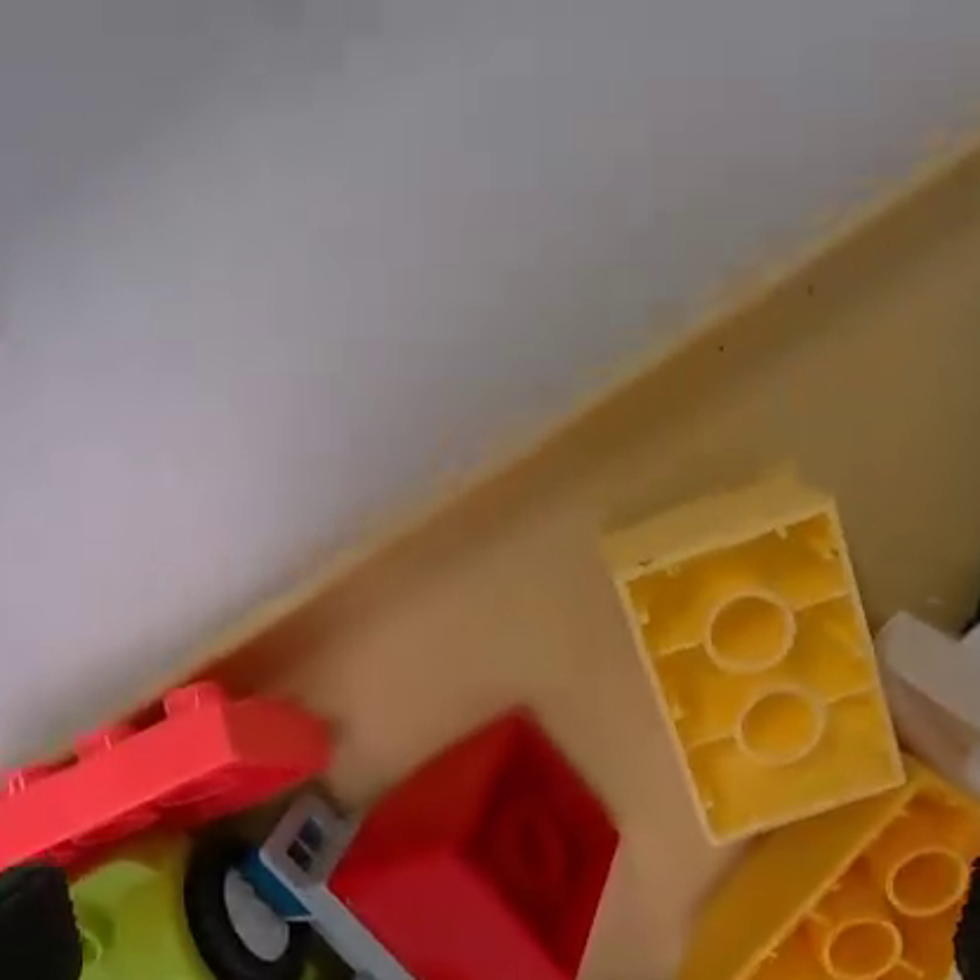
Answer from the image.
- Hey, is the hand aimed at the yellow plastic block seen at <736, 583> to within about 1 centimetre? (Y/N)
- N
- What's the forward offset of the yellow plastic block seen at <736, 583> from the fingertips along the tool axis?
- Approx. 48 millimetres
